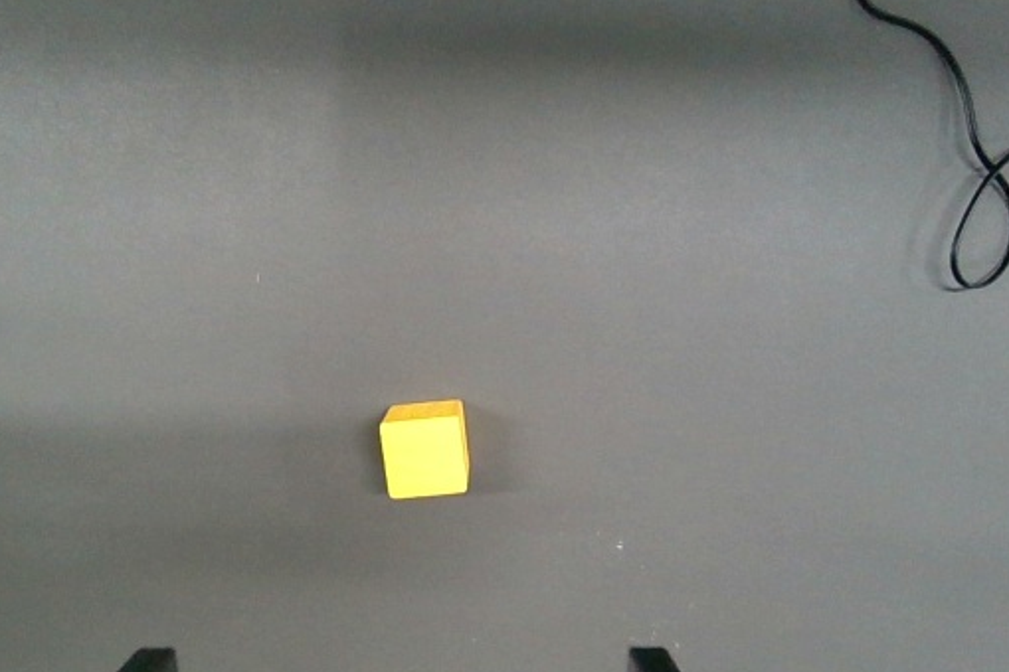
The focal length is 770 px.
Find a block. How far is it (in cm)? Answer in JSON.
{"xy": [422, 435], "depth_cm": 48.0}
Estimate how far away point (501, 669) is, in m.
0.565
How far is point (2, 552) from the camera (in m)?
0.570
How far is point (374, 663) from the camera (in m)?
0.570
